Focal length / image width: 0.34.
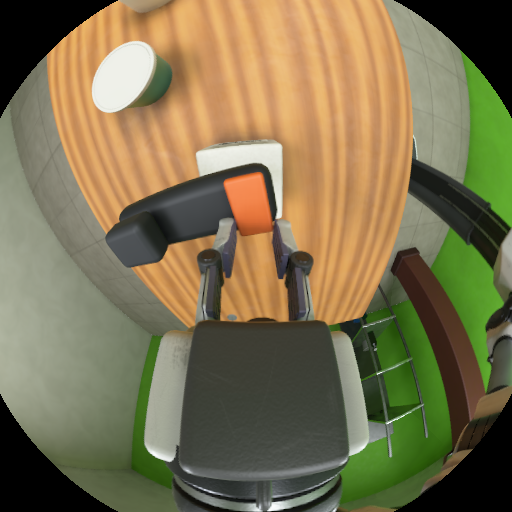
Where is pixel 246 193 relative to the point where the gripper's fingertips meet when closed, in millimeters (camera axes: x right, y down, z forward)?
(-6, -32, -20)

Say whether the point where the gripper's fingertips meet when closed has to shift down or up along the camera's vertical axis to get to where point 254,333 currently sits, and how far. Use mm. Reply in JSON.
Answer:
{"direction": "down", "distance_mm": 28}

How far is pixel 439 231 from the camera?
1.36 meters

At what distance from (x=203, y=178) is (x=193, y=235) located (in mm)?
53

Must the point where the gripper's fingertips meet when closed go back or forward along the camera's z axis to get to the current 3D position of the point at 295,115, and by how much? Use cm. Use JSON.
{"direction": "forward", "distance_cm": 9.4}

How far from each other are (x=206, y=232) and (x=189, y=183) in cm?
4.6

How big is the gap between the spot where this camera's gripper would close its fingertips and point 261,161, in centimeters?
13.9

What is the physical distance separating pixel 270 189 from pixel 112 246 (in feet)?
0.48

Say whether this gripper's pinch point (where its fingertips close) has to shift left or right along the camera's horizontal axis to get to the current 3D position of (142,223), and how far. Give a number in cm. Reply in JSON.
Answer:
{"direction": "left", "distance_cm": 8.8}

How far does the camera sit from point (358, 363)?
5.898ft

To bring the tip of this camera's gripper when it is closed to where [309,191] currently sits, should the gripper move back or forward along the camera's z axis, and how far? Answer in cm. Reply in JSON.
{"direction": "forward", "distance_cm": 19.4}

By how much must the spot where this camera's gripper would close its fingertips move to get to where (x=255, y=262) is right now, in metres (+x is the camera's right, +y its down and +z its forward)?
(0.000, 0.029, 0.324)

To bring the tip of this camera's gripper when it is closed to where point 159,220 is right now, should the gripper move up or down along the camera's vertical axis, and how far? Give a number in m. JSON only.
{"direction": "up", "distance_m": 0.020}

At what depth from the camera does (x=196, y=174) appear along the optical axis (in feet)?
0.99

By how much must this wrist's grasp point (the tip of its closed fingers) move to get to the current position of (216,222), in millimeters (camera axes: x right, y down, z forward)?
(-32, -16, 6)

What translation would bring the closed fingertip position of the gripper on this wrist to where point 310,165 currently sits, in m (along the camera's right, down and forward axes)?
(0.105, -0.161, 0.158)

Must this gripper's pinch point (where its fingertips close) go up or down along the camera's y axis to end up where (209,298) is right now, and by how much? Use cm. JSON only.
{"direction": "down", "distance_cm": 3.2}

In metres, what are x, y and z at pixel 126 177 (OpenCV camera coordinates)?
(-0.288, -0.174, 0.287)

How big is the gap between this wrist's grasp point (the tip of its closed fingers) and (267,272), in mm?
357

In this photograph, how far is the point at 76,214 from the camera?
46.36 inches
